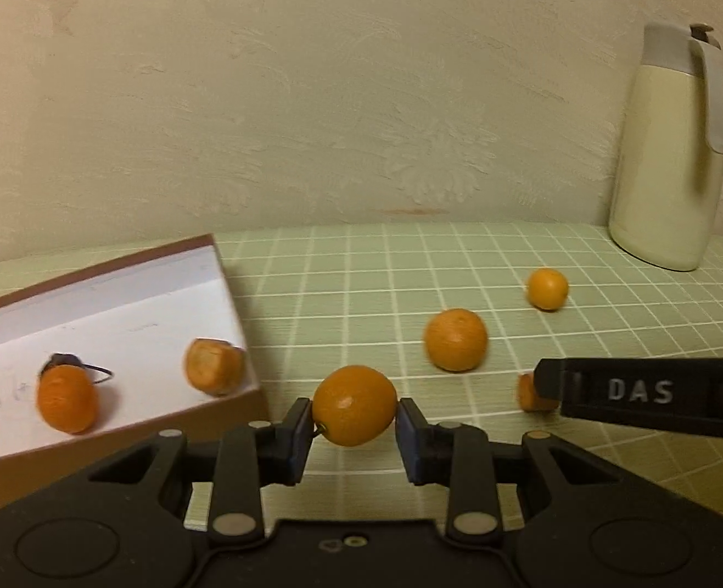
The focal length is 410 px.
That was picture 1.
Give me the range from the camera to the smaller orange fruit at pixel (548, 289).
29 centimeters.
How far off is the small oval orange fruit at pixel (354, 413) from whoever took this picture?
14 centimeters.
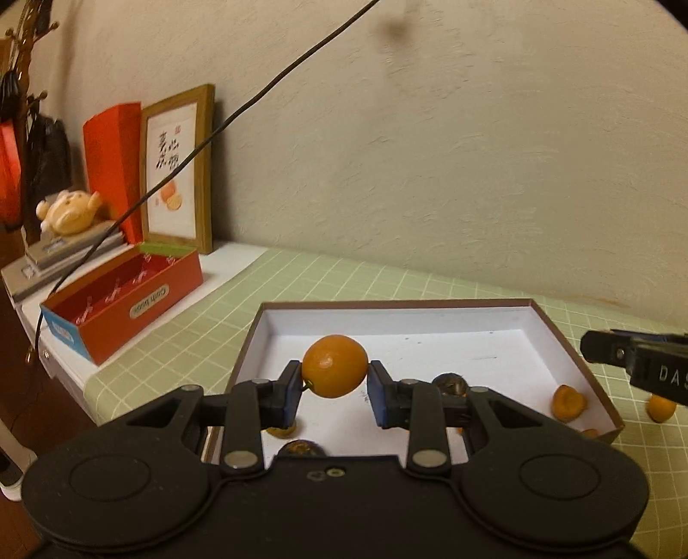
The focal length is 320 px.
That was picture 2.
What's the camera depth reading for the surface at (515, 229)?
43 centimeters.
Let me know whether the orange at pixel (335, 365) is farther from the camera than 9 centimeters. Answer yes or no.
Yes.
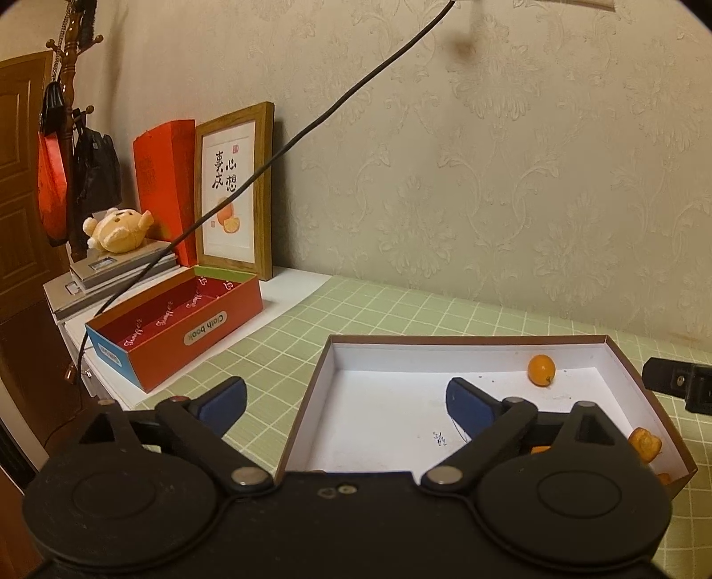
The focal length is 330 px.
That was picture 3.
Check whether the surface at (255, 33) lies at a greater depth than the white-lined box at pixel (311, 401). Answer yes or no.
Yes.
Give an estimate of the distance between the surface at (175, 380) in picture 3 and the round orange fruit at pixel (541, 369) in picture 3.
41 centimeters.
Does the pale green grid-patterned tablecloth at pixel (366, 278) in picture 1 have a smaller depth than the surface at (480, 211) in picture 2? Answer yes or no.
Yes.
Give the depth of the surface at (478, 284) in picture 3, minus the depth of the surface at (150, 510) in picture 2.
46 centimeters.
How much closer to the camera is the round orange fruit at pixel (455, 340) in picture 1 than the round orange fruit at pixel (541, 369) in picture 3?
7 centimeters.
